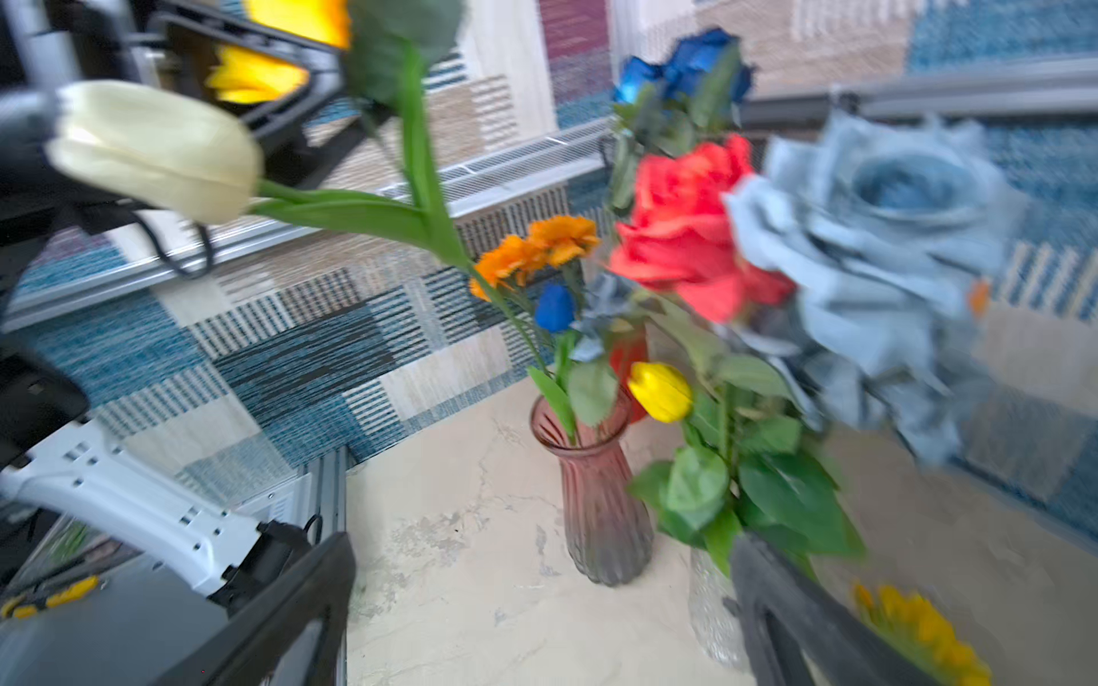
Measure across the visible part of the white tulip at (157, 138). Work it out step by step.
Actual span ~ 3.6 cm
Opposite edges: (137, 199), (173, 93)
Span in the image = sqrt((173 - 137)**2 + (199 - 93)**2) = 112 px
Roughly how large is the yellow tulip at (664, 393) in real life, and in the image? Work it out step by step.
Actual span ~ 4.9 cm
Opposite edges: (637, 362), (685, 417)
Span in the image = sqrt((685 - 637)**2 + (417 - 362)**2) = 73 px
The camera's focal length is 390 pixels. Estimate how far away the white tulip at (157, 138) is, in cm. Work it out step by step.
Distance from the camera = focal length * actual span / span in the image = 390 * 3.6 / 112 = 12.5 cm
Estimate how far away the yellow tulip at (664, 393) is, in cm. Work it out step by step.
Distance from the camera = focal length * actual span / span in the image = 390 * 4.9 / 73 = 26.2 cm
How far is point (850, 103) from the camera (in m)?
0.408
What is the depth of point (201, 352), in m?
0.618
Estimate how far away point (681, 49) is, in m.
0.298
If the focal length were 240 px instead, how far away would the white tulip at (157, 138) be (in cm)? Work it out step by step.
Distance from the camera = focal length * actual span / span in the image = 240 * 3.6 / 112 = 7.7 cm
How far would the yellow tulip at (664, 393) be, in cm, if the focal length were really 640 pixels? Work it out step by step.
Distance from the camera = focal length * actual span / span in the image = 640 * 4.9 / 73 = 43.0 cm
